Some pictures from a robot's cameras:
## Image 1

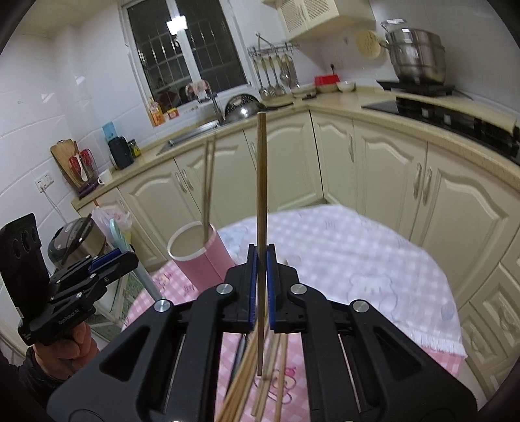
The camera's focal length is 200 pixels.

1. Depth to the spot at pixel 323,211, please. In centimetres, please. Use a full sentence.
Looking through the camera, the spot at pixel 323,211 is about 40.8 centimeters away.
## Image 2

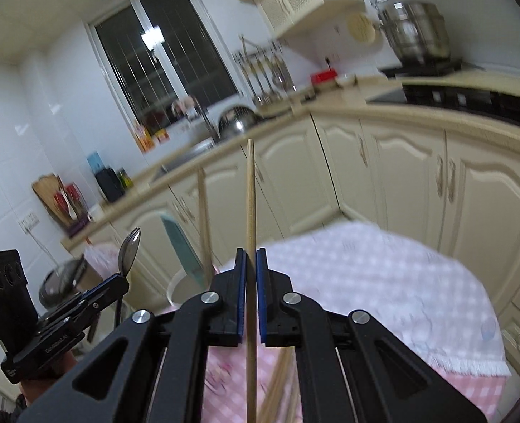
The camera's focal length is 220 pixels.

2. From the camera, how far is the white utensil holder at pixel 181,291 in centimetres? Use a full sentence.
The camera is separated from the white utensil holder at pixel 181,291 by 29.0 centimeters.
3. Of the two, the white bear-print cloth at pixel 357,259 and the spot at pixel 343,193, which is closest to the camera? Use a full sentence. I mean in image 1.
From the camera's viewpoint, the closer of the white bear-print cloth at pixel 357,259 and the spot at pixel 343,193 is the white bear-print cloth at pixel 357,259.
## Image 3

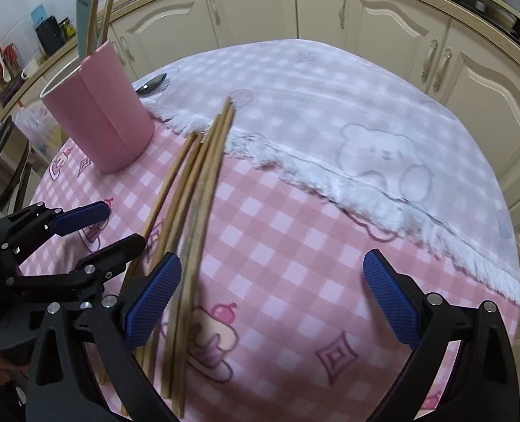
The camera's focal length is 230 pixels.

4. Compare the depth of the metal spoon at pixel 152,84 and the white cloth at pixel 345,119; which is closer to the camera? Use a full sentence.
Of the two, the metal spoon at pixel 152,84 and the white cloth at pixel 345,119, the one nearest the camera is the white cloth.
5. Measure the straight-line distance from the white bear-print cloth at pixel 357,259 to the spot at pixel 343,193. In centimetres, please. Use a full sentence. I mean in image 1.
distance from the white bear-print cloth at pixel 357,259 to the spot at pixel 343,193 is roughly 96.4 centimeters
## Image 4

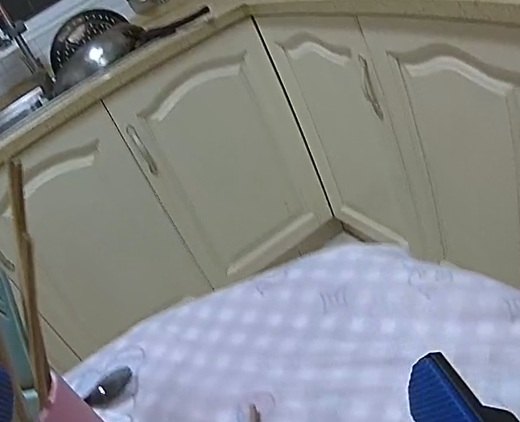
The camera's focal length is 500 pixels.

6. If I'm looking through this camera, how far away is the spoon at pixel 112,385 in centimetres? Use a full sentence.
From the viewpoint of this photo, the spoon at pixel 112,385 is 39.3 centimeters away.
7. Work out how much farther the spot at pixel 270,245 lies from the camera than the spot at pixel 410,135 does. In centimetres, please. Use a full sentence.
The range offset of the spot at pixel 270,245 beyond the spot at pixel 410,135 is 51.6 centimeters.
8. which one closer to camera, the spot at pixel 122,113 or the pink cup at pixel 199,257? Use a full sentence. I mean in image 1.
The nearer to the camera, of the spot at pixel 122,113 and the pink cup at pixel 199,257, is the pink cup at pixel 199,257.
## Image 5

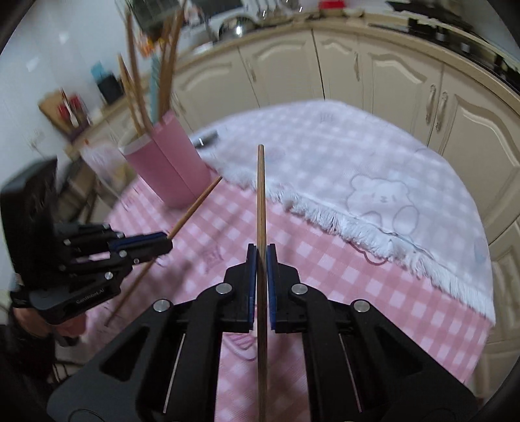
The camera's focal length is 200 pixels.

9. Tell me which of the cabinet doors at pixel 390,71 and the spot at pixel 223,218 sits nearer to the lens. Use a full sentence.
Out of the cabinet doors at pixel 390,71 and the spot at pixel 223,218, closest to the camera is the spot at pixel 223,218.
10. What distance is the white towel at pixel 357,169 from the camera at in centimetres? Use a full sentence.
The white towel at pixel 357,169 is at a depth of 20.5 centimeters.
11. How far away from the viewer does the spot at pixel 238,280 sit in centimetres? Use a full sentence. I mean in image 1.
Measured from the camera, the spot at pixel 238,280 is 8.8 centimeters away.
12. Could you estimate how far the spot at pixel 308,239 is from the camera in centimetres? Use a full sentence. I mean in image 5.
The z-distance from the camera to the spot at pixel 308,239 is 18.0 centimeters.
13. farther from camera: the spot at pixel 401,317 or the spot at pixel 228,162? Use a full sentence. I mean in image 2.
Between the spot at pixel 401,317 and the spot at pixel 228,162, the one lying at greater depth is the spot at pixel 228,162.
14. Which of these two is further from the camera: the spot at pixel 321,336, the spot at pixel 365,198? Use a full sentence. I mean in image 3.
Out of the spot at pixel 321,336 and the spot at pixel 365,198, the one further from the camera is the spot at pixel 365,198.
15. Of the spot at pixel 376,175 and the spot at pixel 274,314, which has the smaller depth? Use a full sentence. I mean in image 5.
Of the spot at pixel 376,175 and the spot at pixel 274,314, the lower depth value goes to the spot at pixel 274,314.
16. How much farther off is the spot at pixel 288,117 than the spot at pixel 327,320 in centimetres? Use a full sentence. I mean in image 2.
The depth gap between the spot at pixel 327,320 and the farther spot at pixel 288,117 is 103.5 centimeters.
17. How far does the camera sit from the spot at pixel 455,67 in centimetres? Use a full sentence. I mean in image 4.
Relative to the camera, the spot at pixel 455,67 sits at a depth of 73.1 centimeters.
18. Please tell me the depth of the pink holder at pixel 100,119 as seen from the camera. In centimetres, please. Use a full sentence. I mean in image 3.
The camera's distance to the pink holder at pixel 100,119 comes out to 14.4 centimeters.
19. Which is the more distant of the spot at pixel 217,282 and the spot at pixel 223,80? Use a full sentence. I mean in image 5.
Comparing how far the spot at pixel 217,282 and the spot at pixel 223,80 are from the camera, the farther is the spot at pixel 223,80.
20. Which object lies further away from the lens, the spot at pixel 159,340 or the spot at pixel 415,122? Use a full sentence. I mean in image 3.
Between the spot at pixel 159,340 and the spot at pixel 415,122, the more distant from the lens is the spot at pixel 415,122.
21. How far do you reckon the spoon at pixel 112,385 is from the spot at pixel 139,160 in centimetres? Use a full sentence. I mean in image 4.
The distance separating the spoon at pixel 112,385 and the spot at pixel 139,160 is roughly 85.1 centimeters.
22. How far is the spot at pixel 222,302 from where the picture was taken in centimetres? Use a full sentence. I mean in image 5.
Looking through the camera, the spot at pixel 222,302 is about 7.2 centimeters away.
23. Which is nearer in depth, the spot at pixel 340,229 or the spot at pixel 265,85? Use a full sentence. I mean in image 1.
Of the spot at pixel 340,229 and the spot at pixel 265,85, the one in front from the camera's view is the spot at pixel 340,229.
